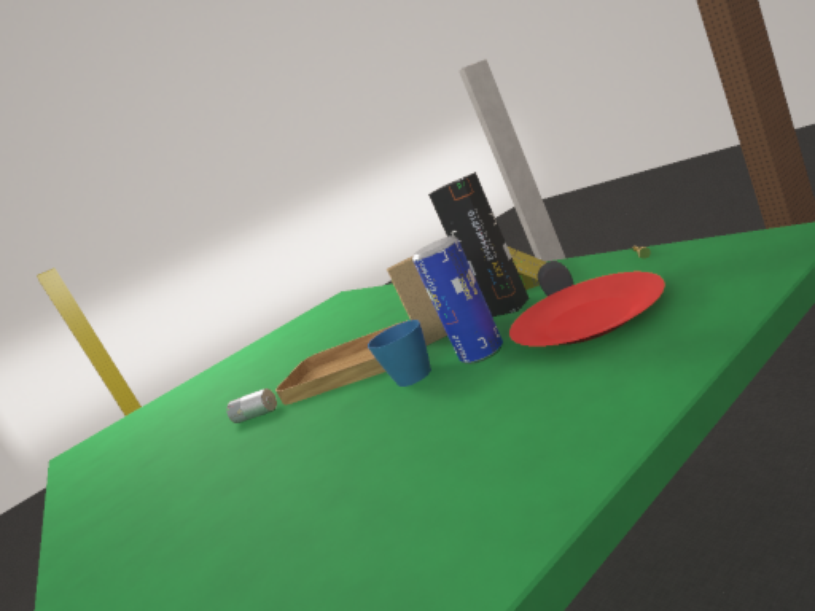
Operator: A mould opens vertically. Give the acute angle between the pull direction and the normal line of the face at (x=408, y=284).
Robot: approximately 90°
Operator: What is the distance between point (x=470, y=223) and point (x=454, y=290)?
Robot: approximately 136 millimetres
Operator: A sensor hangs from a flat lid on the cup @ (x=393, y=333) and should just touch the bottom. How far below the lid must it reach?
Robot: approximately 54 millimetres
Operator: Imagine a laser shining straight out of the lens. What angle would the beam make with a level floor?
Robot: approximately 13°
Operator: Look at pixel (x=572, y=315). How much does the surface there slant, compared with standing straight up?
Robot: approximately 88°
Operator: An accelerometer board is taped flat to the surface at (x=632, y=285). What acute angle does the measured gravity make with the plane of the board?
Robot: approximately 69°
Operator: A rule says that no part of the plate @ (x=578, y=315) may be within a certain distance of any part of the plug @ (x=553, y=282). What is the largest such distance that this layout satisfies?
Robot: approximately 18 millimetres
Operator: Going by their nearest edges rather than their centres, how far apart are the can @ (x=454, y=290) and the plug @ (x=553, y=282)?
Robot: approximately 90 millimetres
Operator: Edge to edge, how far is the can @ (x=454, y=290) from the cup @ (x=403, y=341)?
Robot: approximately 26 millimetres
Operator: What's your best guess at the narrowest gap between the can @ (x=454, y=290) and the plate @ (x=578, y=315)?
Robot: approximately 14 millimetres
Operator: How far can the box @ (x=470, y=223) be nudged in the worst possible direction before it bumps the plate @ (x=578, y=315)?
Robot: approximately 54 millimetres
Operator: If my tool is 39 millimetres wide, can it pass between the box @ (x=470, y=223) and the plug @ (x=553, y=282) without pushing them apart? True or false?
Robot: false
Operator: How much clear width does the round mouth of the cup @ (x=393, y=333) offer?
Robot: approximately 63 millimetres
